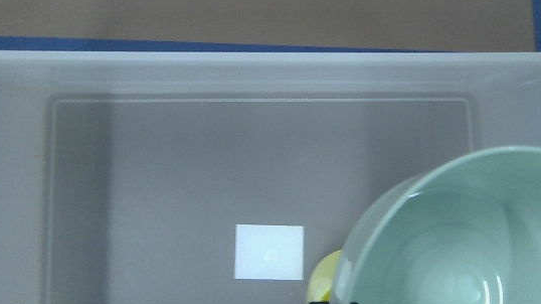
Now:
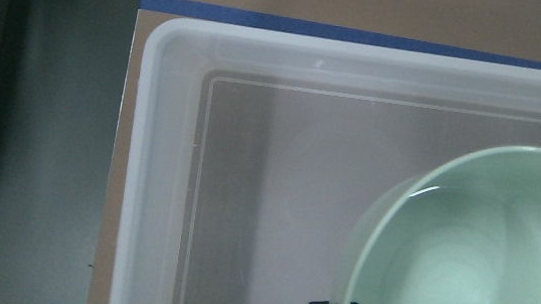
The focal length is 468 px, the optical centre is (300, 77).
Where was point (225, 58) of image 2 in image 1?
[64, 83]
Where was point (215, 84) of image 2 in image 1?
[57, 106]
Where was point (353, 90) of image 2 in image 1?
[182, 94]
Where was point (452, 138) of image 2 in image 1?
[277, 124]
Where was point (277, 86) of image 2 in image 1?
[113, 100]
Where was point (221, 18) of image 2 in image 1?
[58, 49]
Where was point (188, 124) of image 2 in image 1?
[37, 144]
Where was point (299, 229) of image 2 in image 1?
[146, 223]
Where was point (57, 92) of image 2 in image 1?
hidden
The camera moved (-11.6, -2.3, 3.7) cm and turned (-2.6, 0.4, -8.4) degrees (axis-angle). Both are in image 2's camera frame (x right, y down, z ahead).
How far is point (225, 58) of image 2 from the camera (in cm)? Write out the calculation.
Match in image 1: (64, 83)
Lens distortion: small
With the camera's turn undone = (64, 83) rotated by (2.6, -0.4, 8.4) degrees = (63, 27)
Shift in x = 63 - 225 = -162 px
Pixels from centre = 63 - 300 = -237 px
Depth = (focal length · move right - pixels from centre · move ahead) / shift = (468 · (-11.6) - (-237) · 3.7) / (-162) = (-5428.8 - (-876.9)) / (-162) = -4551.9 / (-162) = 28.1 cm
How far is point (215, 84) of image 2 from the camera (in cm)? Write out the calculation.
Match in image 1: (57, 106)
Lens distortion: small
With the camera's turn undone = (57, 106) rotated by (2.6, -0.4, 8.4) degrees = (53, 49)
Shift in x = 53 - 215 = -162 px
Pixels from centre = 53 - 300 = -247 px
Depth = (focal length · move right - pixels from centre · move ahead) / shift = (468 · (-11.6) - (-247) · 3.7) / (-162) = (-5428.8 - (-913.9)) / (-162) = -4514.9 / (-162) = 27.9 cm
